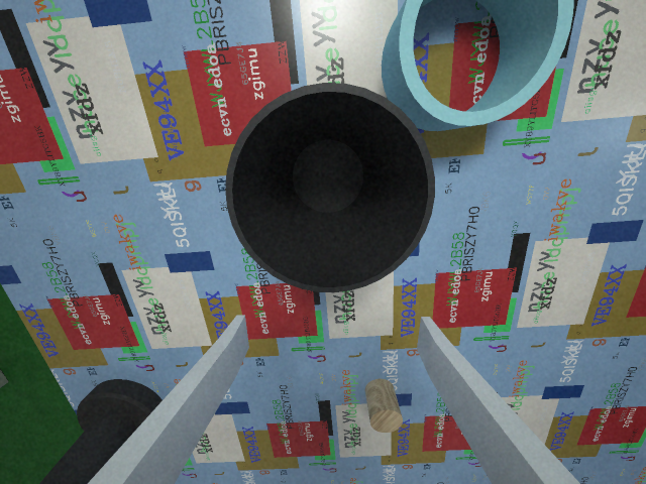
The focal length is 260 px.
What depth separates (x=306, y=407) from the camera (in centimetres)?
30.3

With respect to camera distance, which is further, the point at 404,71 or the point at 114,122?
the point at 114,122

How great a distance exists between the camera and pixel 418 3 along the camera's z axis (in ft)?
0.440

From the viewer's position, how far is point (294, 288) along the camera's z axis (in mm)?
248

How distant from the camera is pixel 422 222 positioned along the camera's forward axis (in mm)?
114

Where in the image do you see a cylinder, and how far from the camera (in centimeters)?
[383,406], 25.5 centimeters

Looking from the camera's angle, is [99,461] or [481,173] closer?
[481,173]

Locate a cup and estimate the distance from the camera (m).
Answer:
(330, 188), 0.211 m

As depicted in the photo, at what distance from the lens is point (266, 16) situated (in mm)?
175

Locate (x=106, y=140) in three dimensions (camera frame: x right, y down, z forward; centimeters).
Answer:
(-17.3, -8.1, 20.4)

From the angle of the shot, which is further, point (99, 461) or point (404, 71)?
point (99, 461)

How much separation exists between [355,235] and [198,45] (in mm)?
175

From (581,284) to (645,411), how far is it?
0.214m

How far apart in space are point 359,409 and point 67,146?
1.264 feet

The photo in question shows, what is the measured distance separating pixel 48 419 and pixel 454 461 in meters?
2.035

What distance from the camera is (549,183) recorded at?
0.211 meters

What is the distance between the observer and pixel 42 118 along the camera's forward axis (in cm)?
19.9

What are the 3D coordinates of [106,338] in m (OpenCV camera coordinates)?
(-0.230, 0.102, 0.271)

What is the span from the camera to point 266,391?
0.967 feet
